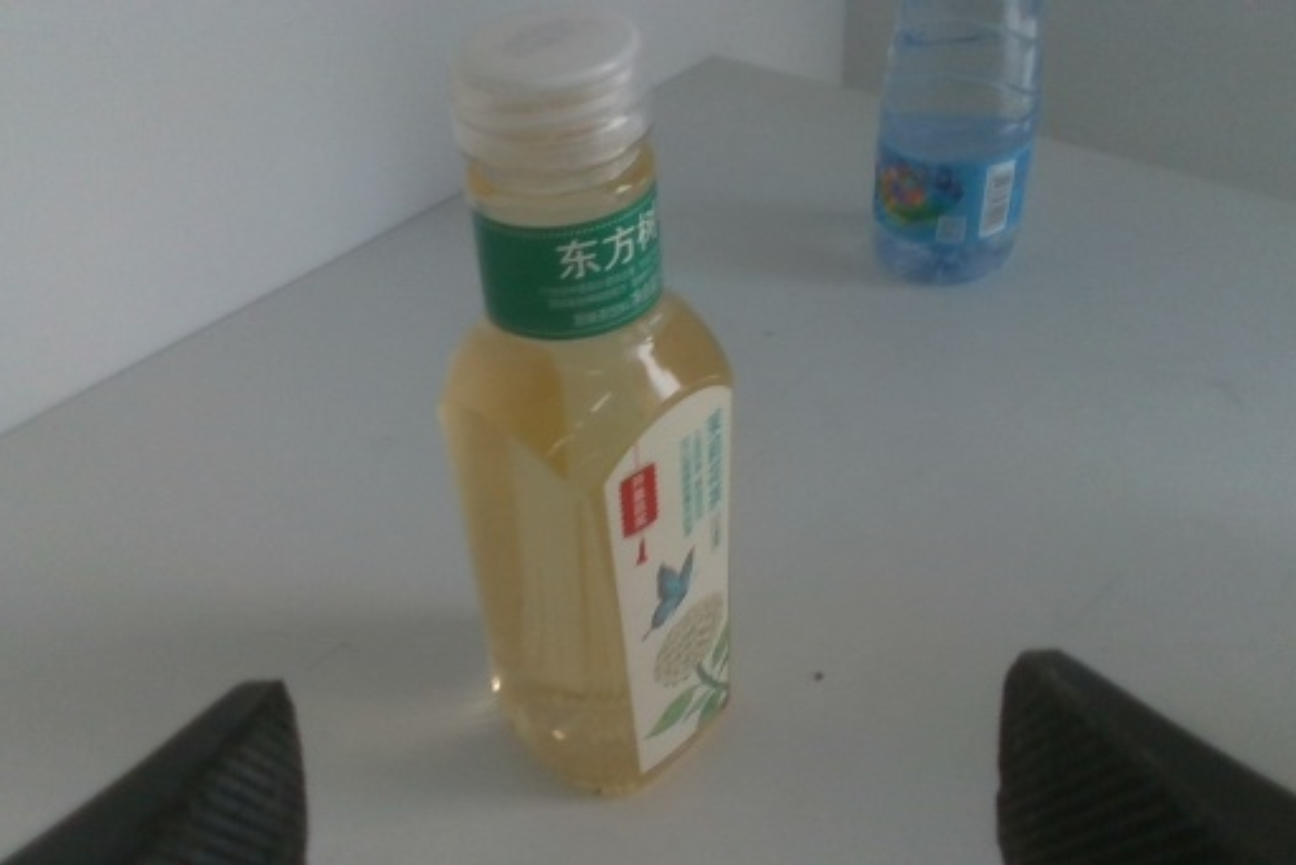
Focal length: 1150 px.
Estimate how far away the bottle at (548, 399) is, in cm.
26.0
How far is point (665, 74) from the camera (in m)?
0.726
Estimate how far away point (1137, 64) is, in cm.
69.8
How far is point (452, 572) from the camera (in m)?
0.406
